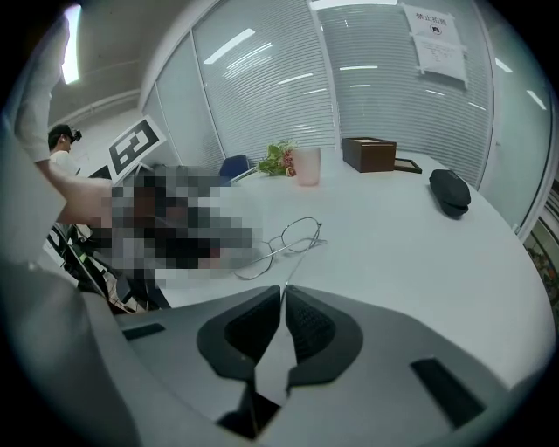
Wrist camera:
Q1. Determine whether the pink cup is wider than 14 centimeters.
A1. no

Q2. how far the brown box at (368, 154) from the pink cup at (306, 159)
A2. about 21.3 centimeters

